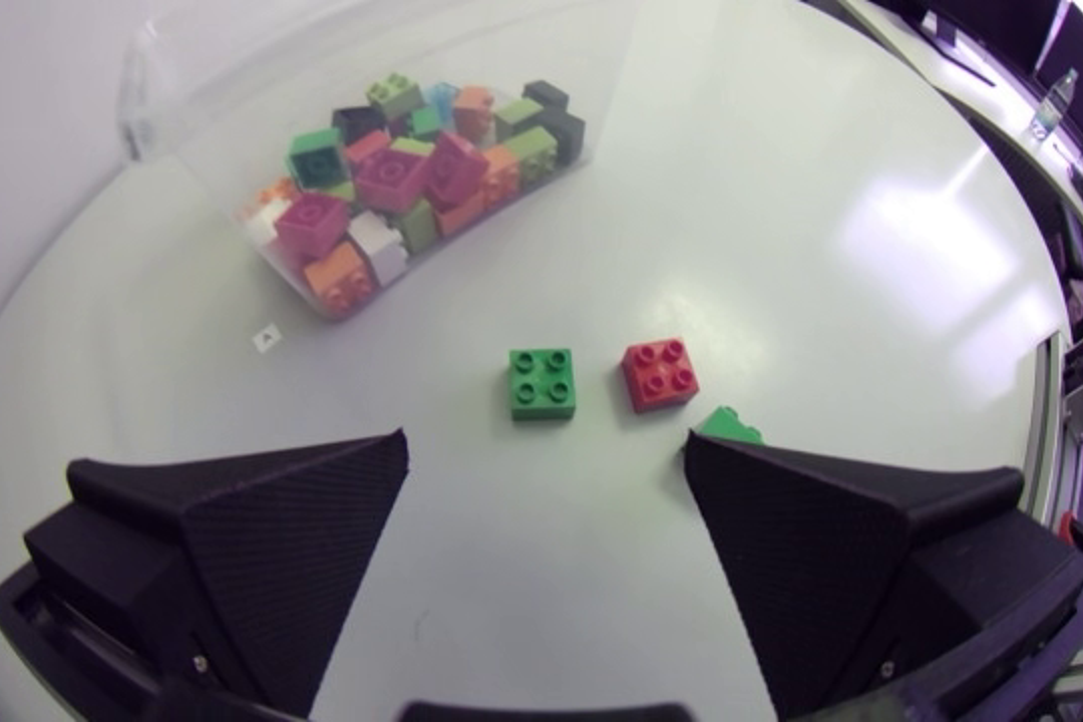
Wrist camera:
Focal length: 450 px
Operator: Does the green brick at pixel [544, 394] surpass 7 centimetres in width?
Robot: nope
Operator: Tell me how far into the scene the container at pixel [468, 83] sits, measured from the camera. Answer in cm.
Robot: 18.6
